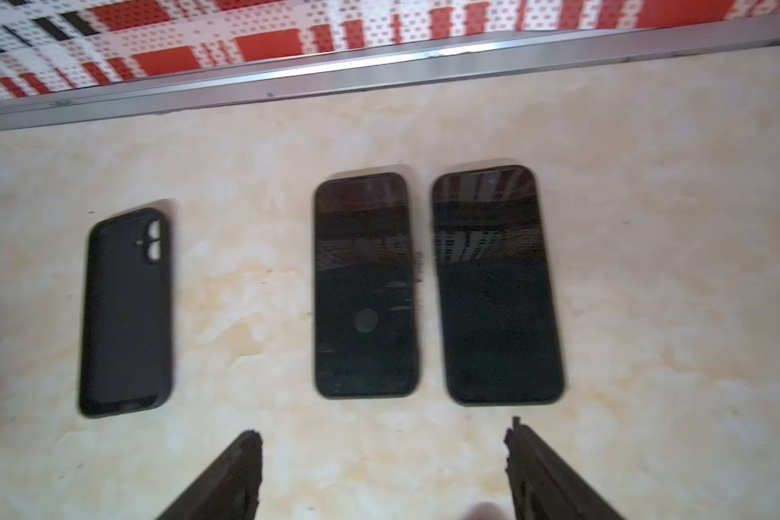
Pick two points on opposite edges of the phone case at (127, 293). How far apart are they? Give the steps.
True size: about 15.2 cm
Edge pixels: (125, 412), (129, 212)
Size in pixels = sqrt((129 - 125)^2 + (412 - 212)^2) = 200 px
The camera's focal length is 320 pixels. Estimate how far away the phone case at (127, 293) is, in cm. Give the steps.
Depth = focal length * true size / size in pixels = 320 * 15.2 / 200 = 24.3 cm
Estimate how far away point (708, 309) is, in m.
0.196
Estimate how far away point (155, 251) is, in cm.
26.3
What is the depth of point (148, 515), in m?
0.222
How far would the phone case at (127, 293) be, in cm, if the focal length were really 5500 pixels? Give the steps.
Depth = focal length * true size / size in pixels = 5500 * 15.2 / 200 = 418.0 cm
